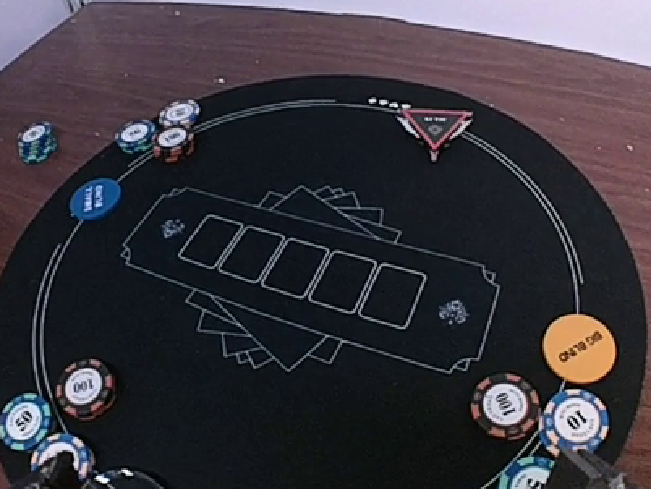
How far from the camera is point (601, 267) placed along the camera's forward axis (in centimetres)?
35.6

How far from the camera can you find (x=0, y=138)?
1.751 feet

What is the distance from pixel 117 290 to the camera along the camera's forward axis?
381 mm

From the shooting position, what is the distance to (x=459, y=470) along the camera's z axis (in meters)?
0.280

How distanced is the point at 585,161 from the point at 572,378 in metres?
0.209

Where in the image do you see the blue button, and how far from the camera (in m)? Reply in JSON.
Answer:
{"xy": [94, 199], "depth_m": 0.440}

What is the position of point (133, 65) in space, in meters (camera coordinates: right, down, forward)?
(-0.228, -0.210, 0.601)

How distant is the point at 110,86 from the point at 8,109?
0.456 feet

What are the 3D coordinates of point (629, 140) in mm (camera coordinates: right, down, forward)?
(278, -90, 444)

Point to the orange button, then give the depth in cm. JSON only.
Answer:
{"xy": [578, 347], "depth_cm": 31.6}

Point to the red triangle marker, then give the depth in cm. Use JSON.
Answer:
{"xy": [433, 128], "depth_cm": 45.5}

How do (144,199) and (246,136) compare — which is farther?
(246,136)

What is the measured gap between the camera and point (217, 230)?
41.2 centimetres

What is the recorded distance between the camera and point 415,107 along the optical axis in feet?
1.614

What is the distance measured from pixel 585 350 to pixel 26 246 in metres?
0.429

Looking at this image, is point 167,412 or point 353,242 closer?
point 167,412

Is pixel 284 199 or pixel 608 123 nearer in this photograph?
pixel 284 199

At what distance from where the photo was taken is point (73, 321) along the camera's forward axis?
365mm

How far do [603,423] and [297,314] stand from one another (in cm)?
20.3

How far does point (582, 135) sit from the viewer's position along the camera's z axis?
0.454 m
